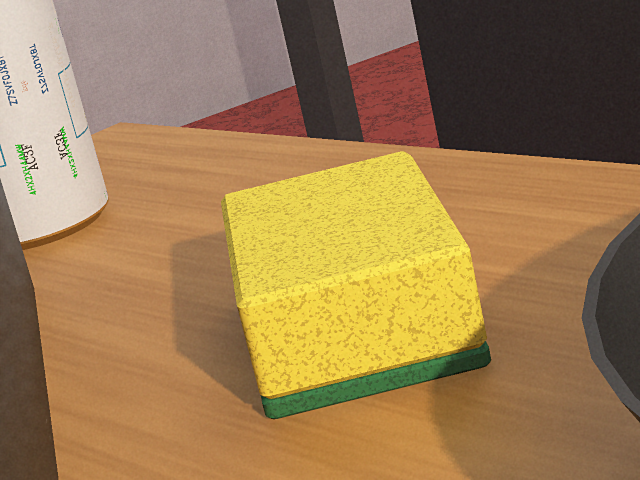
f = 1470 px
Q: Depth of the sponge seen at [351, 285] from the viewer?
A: 15.9 inches.
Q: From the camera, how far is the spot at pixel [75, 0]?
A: 158.1 inches.
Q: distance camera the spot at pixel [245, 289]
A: 16.1 inches.
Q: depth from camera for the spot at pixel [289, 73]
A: 173.0 inches.
